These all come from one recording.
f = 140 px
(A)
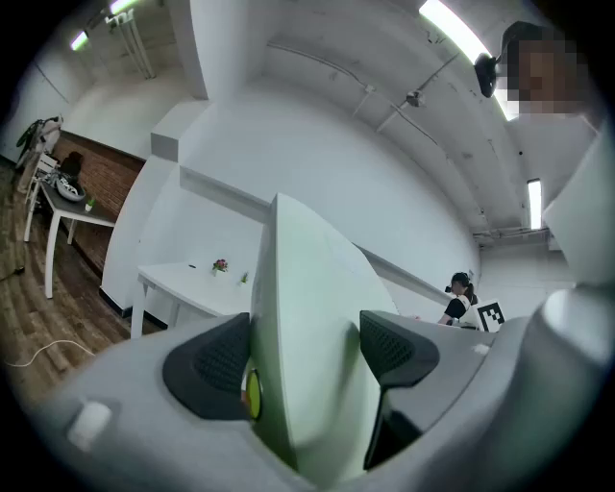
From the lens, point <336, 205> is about 1.36m away.
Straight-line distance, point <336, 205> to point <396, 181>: 1.06m.
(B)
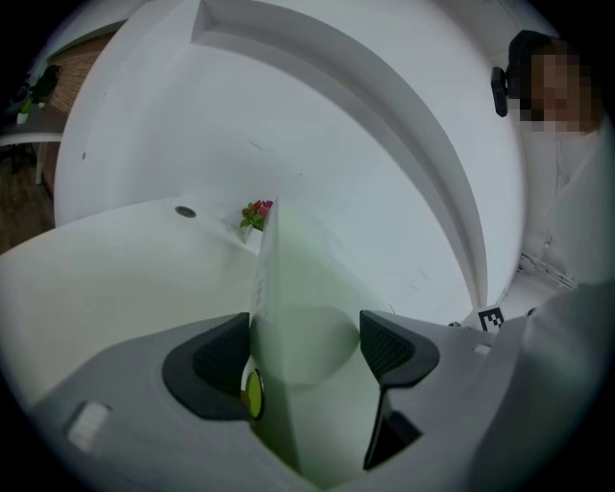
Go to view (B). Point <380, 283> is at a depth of 0.72m.
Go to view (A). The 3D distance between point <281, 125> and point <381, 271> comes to 2.04m.
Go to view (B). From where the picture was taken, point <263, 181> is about 0.46m away.
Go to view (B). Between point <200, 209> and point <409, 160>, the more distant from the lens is point <409, 160>.
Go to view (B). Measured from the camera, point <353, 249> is 0.61m away.
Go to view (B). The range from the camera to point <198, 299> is 0.31m.
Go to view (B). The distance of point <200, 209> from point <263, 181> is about 0.25m.
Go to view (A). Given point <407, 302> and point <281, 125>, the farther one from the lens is point <407, 302>.
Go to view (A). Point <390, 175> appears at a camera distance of 1.62m.
